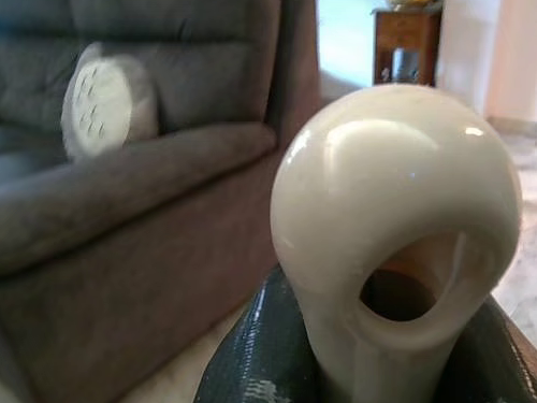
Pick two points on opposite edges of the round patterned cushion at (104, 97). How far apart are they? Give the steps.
Actual span ≈ 23.5 cm
Edge pixels: (62, 110), (154, 82)
Apparent span = sqrt((154 - 62)^2 + (110 - 82)^2) = 96 px
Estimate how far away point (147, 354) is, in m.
0.914
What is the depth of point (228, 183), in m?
0.949
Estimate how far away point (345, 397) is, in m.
0.065
